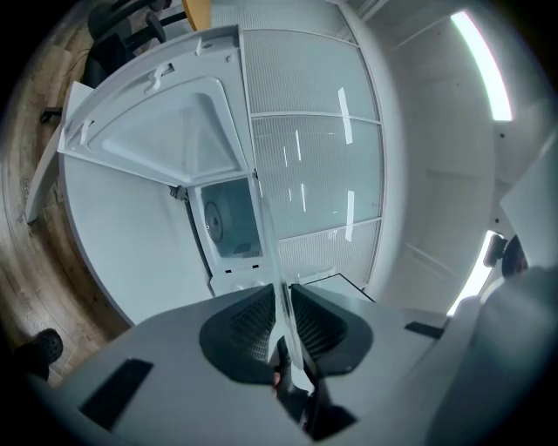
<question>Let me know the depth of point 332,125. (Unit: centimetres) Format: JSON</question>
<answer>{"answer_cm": 102.1}</answer>
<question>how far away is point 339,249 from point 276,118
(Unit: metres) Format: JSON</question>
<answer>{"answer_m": 1.453}</answer>
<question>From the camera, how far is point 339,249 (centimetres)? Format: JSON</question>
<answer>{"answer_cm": 141.7}</answer>
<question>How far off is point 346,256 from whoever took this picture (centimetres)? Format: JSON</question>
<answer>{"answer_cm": 146.9}</answer>
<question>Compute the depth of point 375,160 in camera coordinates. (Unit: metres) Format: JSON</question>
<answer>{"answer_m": 1.203}</answer>
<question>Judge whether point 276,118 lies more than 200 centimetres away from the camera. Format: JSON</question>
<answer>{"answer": false}</answer>
